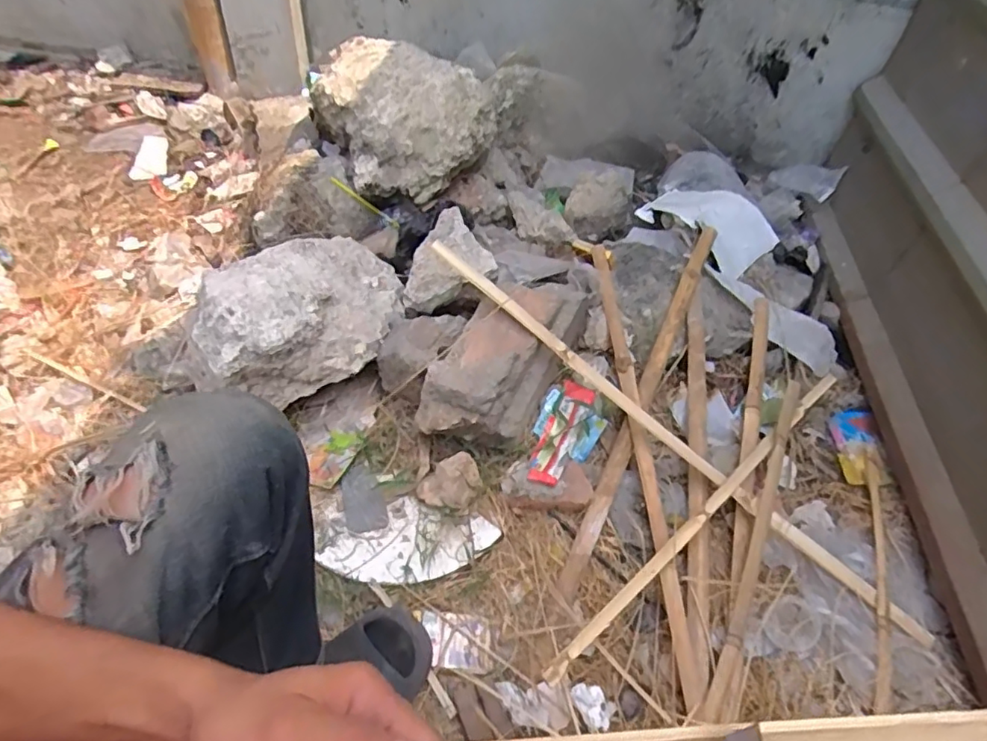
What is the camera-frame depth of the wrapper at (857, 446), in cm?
101.6
